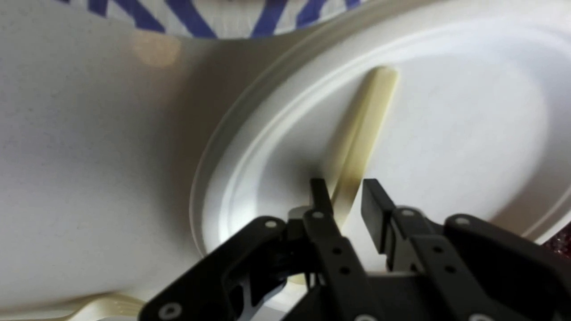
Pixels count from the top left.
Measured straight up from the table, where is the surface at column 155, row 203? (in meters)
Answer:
0.000m.
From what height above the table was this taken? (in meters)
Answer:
0.122m.
